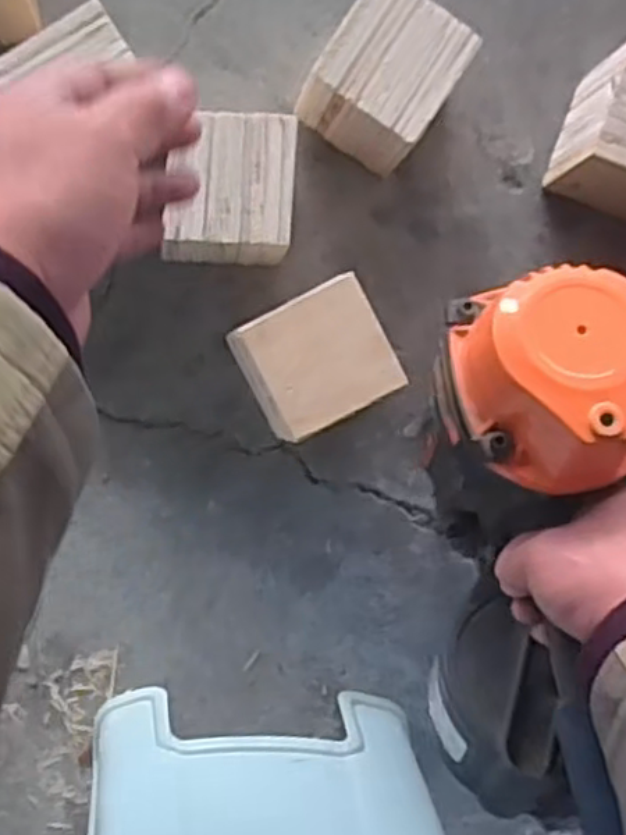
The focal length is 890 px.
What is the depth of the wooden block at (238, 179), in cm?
67.6
